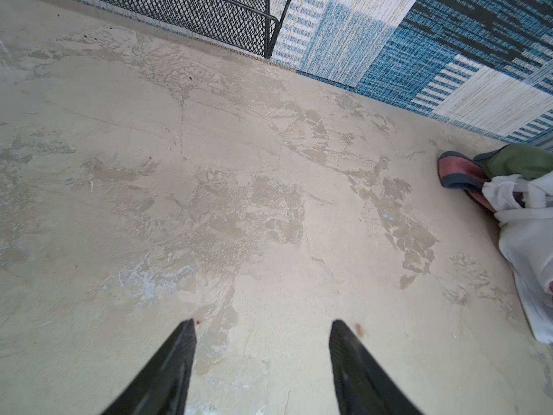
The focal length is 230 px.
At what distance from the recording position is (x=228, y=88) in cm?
34.5

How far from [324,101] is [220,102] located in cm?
19.1

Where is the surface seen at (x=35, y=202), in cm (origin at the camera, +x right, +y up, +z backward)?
(-22.6, 0.5, -20.4)

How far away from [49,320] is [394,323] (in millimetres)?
349

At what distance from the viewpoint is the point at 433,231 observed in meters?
0.38

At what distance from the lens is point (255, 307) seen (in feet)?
0.80

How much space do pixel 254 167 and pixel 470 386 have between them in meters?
0.36

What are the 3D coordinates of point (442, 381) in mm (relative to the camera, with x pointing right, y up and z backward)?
(194, -190, -290)

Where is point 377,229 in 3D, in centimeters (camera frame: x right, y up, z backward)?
(14.4, -2.9, -34.4)

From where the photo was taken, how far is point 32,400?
16.1cm

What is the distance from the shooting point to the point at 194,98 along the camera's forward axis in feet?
1.03

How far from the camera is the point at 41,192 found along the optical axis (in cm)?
20.8

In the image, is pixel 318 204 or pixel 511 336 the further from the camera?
pixel 511 336

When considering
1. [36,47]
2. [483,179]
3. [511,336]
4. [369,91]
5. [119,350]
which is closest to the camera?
[119,350]

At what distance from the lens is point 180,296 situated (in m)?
0.22

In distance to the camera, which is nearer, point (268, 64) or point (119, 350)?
point (119, 350)

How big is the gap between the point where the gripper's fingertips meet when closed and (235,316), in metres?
0.15

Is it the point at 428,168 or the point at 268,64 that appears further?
the point at 428,168

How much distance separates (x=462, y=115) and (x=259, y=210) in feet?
1.89

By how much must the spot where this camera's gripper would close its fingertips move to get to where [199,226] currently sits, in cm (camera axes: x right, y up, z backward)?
(-7.9, 2.9, -15.6)

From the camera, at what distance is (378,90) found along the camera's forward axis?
1.617ft

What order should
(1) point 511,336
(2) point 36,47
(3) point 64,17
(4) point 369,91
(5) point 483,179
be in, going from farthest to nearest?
(4) point 369,91
(5) point 483,179
(1) point 511,336
(3) point 64,17
(2) point 36,47

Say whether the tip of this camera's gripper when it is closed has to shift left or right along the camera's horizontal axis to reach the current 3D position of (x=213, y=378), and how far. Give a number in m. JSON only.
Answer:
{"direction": "left", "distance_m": 0.050}

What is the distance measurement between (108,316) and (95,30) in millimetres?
349

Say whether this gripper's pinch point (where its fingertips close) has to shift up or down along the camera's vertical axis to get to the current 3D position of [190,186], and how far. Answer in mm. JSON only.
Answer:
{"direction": "up", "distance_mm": 71}

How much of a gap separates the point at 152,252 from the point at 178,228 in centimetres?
3.3

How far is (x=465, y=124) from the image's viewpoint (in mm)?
592
